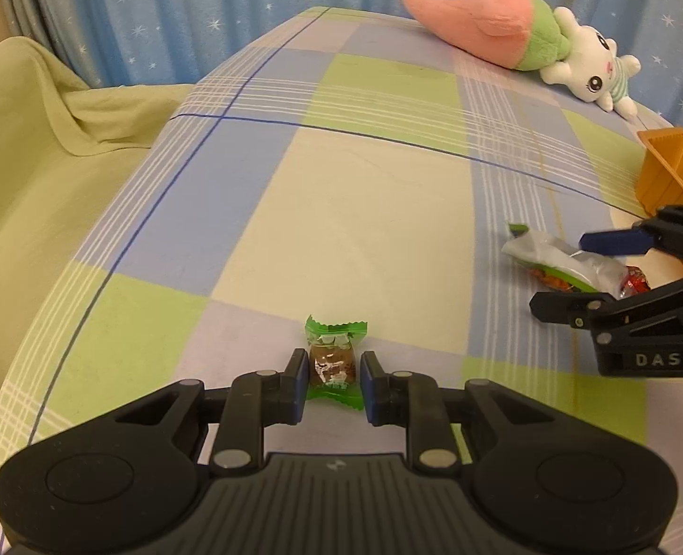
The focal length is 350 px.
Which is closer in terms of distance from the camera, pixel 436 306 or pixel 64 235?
pixel 436 306

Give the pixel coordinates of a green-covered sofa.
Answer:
(38, 140)

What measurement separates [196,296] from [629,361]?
0.237m

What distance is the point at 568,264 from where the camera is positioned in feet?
0.628

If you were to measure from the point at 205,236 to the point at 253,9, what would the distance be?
0.691m

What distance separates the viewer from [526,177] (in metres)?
0.266

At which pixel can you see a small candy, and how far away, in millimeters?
(333, 368), 149 millimeters

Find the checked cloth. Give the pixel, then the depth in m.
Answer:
(368, 187), 0.246 m

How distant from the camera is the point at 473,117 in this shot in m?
0.311

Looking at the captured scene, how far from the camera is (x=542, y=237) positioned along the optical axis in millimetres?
200

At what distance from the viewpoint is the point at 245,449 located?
0.064 m

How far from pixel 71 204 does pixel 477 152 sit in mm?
898

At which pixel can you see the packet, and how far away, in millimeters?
(557, 255), 194 millimeters

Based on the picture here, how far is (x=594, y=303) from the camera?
0.154m

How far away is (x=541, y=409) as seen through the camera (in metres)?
0.073

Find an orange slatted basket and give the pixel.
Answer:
(675, 173)

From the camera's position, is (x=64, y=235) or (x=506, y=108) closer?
(x=506, y=108)

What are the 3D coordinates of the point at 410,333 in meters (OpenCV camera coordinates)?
(0.037, 0.031, 0.187)

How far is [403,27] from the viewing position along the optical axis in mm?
462

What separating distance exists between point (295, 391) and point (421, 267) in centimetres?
13.1

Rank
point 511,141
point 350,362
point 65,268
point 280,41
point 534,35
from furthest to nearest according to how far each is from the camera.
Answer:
point 280,41 > point 534,35 > point 511,141 > point 65,268 > point 350,362

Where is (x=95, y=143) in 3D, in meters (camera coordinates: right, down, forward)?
(-0.707, -0.383, 0.778)

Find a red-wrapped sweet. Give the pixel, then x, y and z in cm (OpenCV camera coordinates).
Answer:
[635, 279], at (22.2, 0.2, 19.8)
